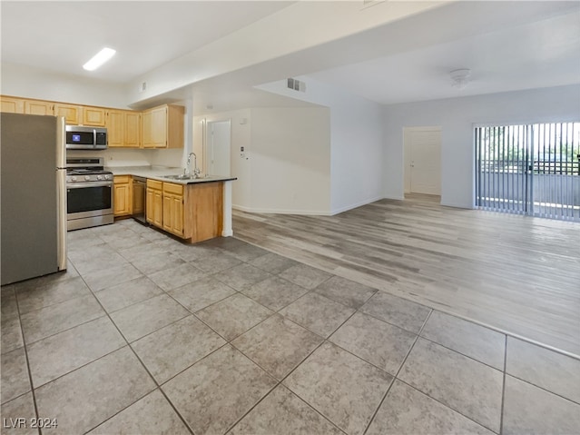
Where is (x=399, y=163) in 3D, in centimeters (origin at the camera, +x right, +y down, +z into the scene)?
(321, -159, 842)

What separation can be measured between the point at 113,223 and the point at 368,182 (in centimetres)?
617

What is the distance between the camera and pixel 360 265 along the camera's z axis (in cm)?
351

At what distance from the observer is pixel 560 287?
2913 millimetres

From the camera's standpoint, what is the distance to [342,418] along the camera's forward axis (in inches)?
57.1

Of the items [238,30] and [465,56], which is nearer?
[238,30]

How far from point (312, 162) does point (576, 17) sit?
169 inches

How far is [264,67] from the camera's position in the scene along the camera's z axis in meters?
3.29

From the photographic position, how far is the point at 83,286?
287 cm

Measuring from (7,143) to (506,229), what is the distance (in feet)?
23.3

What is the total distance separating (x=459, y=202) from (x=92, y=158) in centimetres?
838

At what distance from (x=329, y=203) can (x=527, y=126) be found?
4.77m

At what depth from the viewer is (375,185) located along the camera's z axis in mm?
8355

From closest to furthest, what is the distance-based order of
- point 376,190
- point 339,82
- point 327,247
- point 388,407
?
point 388,407
point 327,247
point 339,82
point 376,190

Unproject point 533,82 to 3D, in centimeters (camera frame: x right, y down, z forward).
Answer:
(475, -264, 562)

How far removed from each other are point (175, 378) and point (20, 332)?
1359 mm

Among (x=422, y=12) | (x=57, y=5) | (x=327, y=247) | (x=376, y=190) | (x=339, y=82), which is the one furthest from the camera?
(x=376, y=190)

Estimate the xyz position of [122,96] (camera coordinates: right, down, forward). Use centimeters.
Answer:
(-337, -242, 580)

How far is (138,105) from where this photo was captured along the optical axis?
5.81 m

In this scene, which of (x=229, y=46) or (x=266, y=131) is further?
(x=266, y=131)

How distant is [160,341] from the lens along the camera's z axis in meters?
2.04

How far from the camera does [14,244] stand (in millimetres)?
2884

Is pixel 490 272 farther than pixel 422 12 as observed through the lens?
Yes
